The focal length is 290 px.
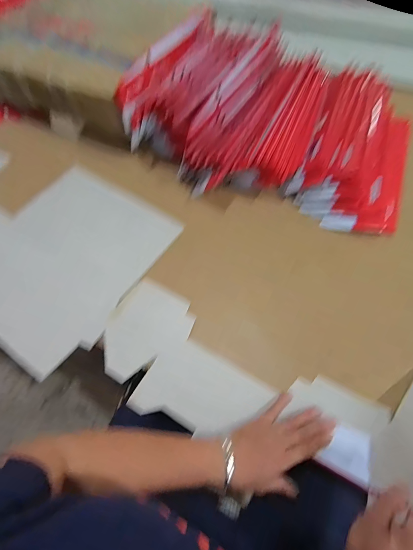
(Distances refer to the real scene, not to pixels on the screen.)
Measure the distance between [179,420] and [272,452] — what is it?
14.7 cm

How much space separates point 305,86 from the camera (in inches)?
26.00

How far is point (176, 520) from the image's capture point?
0.779 feet

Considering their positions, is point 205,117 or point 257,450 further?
point 205,117

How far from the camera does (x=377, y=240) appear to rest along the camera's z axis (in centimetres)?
56.1

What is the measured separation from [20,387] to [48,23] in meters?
1.26

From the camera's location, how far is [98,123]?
71.2cm

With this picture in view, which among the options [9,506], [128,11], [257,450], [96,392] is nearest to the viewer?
[9,506]

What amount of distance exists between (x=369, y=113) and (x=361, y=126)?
5.0 centimetres

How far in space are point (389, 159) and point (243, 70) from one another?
0.37m

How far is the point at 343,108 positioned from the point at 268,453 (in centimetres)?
68.9

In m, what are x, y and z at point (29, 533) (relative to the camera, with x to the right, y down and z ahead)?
(-0.108, 0.159, 0.173)

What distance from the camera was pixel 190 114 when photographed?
641 mm

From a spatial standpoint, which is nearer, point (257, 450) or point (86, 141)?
point (257, 450)

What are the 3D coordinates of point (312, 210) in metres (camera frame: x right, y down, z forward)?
(0.220, -0.129, 0.594)

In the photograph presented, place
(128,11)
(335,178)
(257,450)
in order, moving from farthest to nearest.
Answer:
(128,11) → (335,178) → (257,450)

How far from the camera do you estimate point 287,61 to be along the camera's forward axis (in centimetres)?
66.3

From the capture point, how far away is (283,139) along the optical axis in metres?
0.59

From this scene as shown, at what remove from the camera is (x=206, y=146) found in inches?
23.37

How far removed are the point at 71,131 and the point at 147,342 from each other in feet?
2.07

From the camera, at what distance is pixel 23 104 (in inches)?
31.82

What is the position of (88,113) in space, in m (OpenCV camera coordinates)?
(-0.271, -0.370, 0.705)
